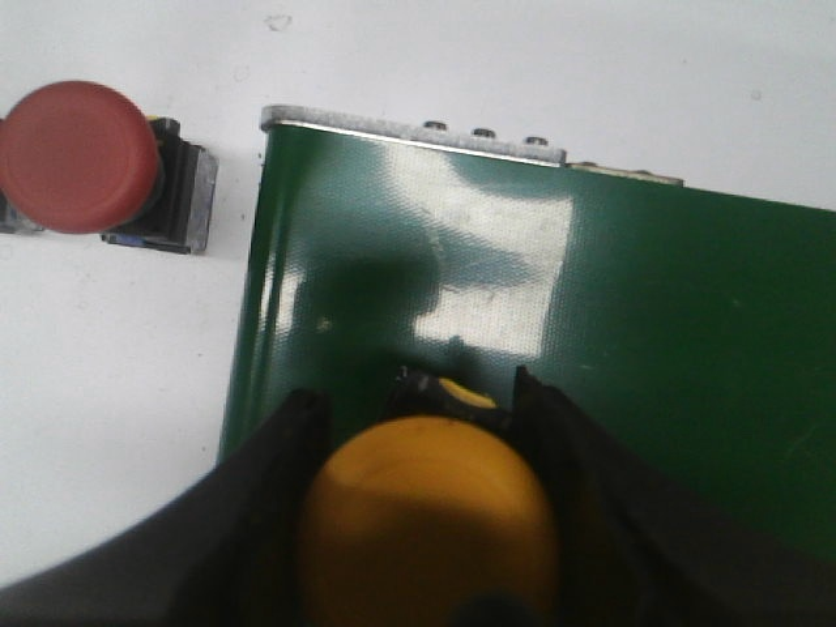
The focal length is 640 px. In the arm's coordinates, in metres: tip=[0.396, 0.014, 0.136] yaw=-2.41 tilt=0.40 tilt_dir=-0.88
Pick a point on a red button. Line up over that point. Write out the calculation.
Red button: at (80, 160)
Where the gripper would land: (416, 470)
Error right in the image ≈ -0.083 m
Error up in the image ≈ 0.062 m
Image right, in the arm's axes = (cos(yaw), sin(yaw)) = (cos(-2.41), sin(-2.41)) = (-0.744, -0.668)
Image up, in the arm's axes = (-sin(yaw), cos(yaw)) = (0.668, -0.744)
Move = error right · image right + error up · image up = -0.083 · (-0.744, -0.668) + 0.062 · (0.668, -0.744) = (0.103, 0.009) m
Target = tip + move = (0.396, 0.014) + (0.103, 0.009) = (0.499, 0.023) m
Length of the move = √(0.103² + 0.009²) = 0.103 m
Lined up before moving (within 0.02 m)? 0.103 ≥ 0.02, so no
